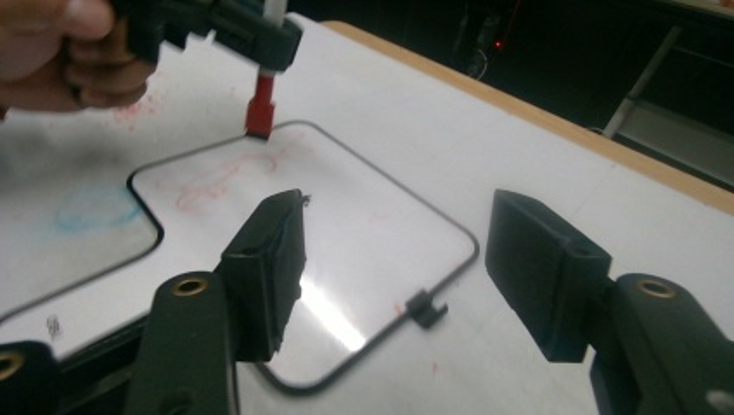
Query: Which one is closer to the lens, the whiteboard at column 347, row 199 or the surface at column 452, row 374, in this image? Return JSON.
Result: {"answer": "surface at column 452, row 374"}
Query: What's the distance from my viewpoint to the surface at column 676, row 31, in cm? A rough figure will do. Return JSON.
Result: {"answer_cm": 119}
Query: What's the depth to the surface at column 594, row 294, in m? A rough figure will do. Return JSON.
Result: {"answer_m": 0.07}
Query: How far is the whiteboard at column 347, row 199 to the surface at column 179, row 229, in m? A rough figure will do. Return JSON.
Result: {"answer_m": 0.11}
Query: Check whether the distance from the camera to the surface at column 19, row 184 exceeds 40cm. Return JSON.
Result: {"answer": false}
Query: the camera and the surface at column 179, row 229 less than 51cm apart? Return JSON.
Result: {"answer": true}
